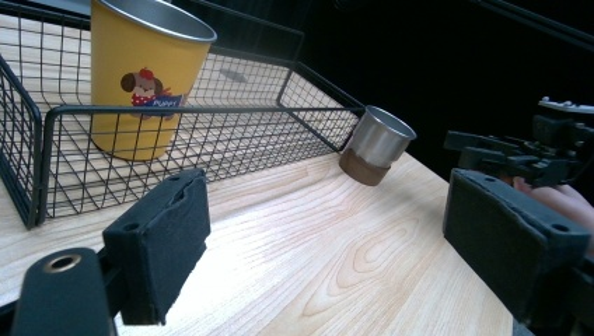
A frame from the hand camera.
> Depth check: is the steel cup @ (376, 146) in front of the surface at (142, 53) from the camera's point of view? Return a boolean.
False
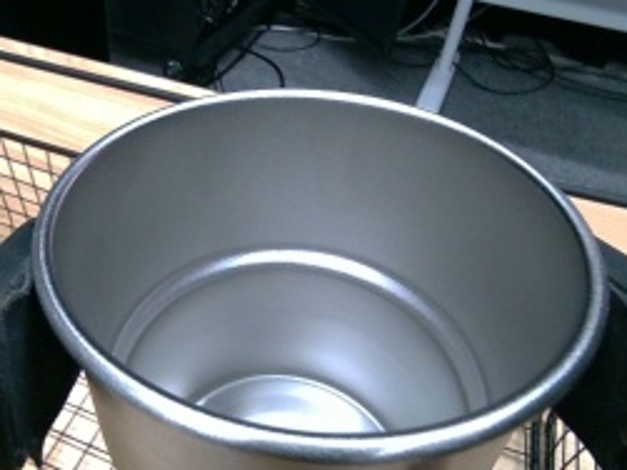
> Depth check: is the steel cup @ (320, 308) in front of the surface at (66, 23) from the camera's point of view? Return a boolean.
True
